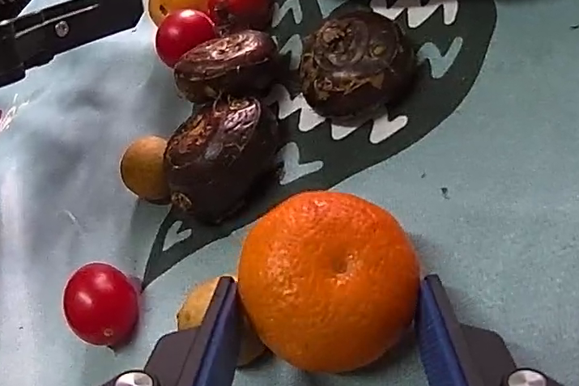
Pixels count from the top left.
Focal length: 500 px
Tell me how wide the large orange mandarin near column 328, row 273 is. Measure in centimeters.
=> 4.3 cm
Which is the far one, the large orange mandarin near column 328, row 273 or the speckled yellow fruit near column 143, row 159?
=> the speckled yellow fruit
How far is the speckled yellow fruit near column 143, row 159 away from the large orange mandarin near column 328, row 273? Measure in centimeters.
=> 11.1 cm
